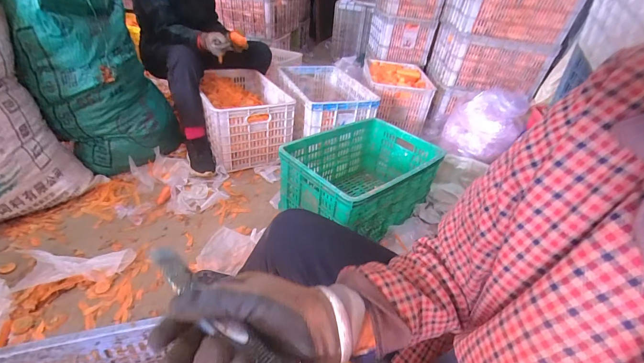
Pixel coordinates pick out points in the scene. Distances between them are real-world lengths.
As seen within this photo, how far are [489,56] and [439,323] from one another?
1593 mm

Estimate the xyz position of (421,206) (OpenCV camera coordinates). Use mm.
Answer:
(371, 94, 1121)

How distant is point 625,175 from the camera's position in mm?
173

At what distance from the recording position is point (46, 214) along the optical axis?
3.186 feet

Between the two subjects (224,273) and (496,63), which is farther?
(496,63)

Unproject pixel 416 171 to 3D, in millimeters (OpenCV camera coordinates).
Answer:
(290, -32, 922)

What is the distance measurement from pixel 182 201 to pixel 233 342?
3.107 ft

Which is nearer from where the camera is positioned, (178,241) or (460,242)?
(460,242)

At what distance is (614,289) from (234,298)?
236 millimetres

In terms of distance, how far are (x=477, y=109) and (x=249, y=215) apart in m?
0.944

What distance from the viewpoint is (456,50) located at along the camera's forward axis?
151.2cm

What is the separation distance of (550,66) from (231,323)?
1867 millimetres

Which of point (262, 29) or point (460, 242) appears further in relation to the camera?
point (262, 29)

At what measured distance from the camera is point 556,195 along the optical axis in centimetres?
20.1

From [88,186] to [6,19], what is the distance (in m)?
0.525

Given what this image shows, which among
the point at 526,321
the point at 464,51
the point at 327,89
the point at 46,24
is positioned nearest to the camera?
the point at 526,321

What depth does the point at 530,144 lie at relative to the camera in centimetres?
22.9

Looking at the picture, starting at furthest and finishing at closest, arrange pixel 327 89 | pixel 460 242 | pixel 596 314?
1. pixel 327 89
2. pixel 460 242
3. pixel 596 314

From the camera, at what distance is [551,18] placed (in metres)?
1.380

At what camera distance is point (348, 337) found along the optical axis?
0.838ft

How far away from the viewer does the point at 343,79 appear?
5.330 feet

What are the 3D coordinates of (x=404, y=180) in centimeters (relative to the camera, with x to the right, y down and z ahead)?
(24.7, -0.4, 89.7)

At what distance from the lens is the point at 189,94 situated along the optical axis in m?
1.166
